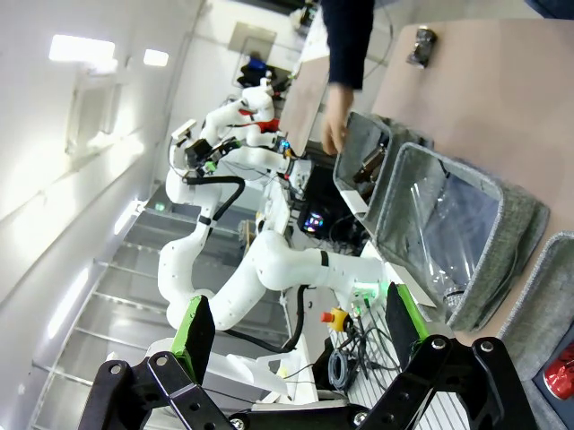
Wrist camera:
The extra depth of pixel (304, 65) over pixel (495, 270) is 197 cm.
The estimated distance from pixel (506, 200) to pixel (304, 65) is 232 cm.
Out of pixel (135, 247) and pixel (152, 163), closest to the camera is pixel (135, 247).
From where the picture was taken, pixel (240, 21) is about 475 cm away.
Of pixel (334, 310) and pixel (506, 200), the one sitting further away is pixel (334, 310).
